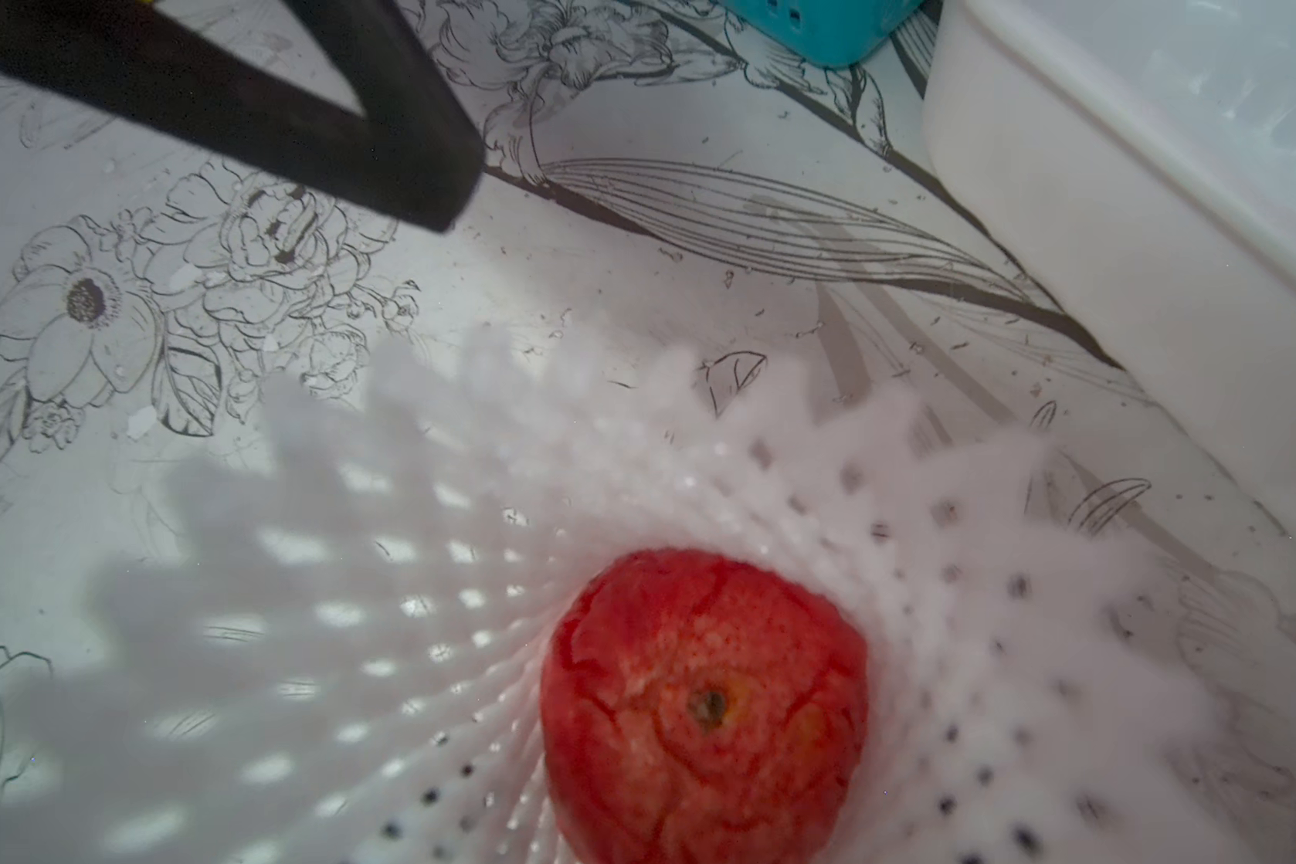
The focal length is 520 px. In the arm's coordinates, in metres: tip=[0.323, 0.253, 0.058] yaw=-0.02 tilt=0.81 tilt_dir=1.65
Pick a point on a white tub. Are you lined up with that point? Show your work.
White tub: pixel (1203, 242)
Going straight down, the gripper lands at: (712, 751)
Error right in the picture ~ 0.099 m
Error up in the picture ~ 0.089 m
Picture right, in the arm's axes = (cos(yaw), sin(yaw)) = (cos(-0.02), sin(-0.02)) = (1.000, -0.020)
Picture up, in the arm's axes = (-sin(yaw), cos(yaw)) = (0.020, 1.000)
Move = error right * picture right + error up * picture up = 0.099 * (1.000, -0.020) + 0.089 * (0.020, 1.000) = (0.101, 0.087) m
Target = tip + move = (0.323, 0.253) + (0.101, 0.087) = (0.424, 0.340) m
Length of the move = sqrt(0.101**2 + 0.087**2) = 0.133 m
Lined up (within 0.02 m)? 0.133 >= 0.02, so no
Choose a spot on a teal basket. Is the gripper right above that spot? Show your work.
Teal basket: pixel (832, 30)
Going straight down, the gripper lands at: (712, 751)
Error right in the picture ~ 0.038 m
Error up in the picture ~ 0.202 m
Picture right, in the arm's axes = (cos(yaw), sin(yaw)) = (cos(-0.02), sin(-0.02)) = (1.000, -0.020)
Picture up, in the arm's axes = (-sin(yaw), cos(yaw)) = (0.020, 1.000)
Move = error right * picture right + error up * picture up = 0.038 * (1.000, -0.020) + 0.202 * (0.020, 1.000) = (0.042, 0.201) m
Target = tip + move = (0.323, 0.253) + (0.042, 0.201) = (0.365, 0.454) m
Length of the move = sqrt(0.042**2 + 0.201**2) = 0.205 m
Lined up (within 0.02 m)? 0.205 >= 0.02, so no
